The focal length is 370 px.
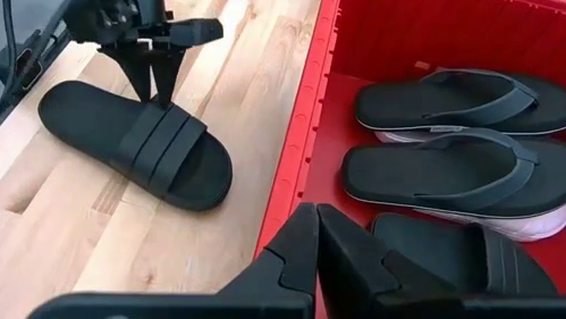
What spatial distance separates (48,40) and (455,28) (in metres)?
0.572

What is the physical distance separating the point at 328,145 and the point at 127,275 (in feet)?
1.010

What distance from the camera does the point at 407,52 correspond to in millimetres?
539

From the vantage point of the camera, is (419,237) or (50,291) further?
(419,237)

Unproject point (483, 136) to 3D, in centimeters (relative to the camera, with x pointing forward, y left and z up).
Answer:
(43.8, -24.0, 2.7)

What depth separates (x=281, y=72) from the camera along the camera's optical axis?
59.1 cm

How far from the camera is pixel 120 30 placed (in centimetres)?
37.1

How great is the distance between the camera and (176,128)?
0.443 m

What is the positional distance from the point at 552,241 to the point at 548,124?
6.33 inches

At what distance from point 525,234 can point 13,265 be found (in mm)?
607

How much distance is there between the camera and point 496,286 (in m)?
0.401

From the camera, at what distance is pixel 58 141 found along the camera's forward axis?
0.464m

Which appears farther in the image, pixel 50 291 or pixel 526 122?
pixel 526 122

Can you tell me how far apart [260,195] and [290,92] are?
0.183 m

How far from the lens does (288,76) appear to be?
0.590 metres

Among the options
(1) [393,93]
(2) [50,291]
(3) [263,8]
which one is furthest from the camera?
(3) [263,8]

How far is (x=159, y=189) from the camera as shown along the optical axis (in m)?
0.430

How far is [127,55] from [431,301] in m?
0.436

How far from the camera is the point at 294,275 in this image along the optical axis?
63 millimetres

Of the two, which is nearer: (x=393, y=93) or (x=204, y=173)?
(x=204, y=173)

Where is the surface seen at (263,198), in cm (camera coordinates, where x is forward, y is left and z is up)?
(48.3, 2.6, -5.1)

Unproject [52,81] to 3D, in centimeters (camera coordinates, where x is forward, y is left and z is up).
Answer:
(50.3, 32.3, 11.0)

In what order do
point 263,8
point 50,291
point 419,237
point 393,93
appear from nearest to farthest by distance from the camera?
point 50,291 < point 419,237 < point 393,93 < point 263,8
